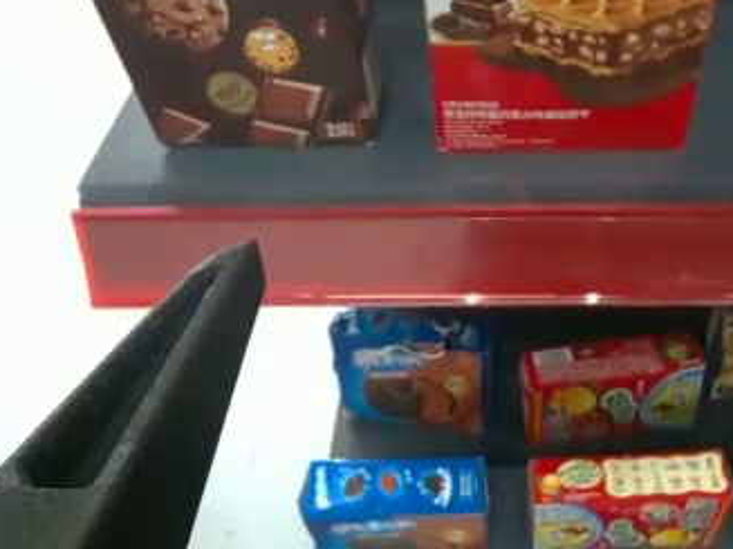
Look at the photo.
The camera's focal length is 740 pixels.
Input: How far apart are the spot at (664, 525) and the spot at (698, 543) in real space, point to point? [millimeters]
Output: 38
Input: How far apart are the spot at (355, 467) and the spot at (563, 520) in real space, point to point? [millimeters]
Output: 154
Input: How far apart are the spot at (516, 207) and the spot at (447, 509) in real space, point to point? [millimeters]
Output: 304
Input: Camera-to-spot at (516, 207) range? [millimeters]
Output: 247
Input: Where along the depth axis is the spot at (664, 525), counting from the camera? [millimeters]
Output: 501
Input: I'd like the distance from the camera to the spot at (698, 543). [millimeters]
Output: 510
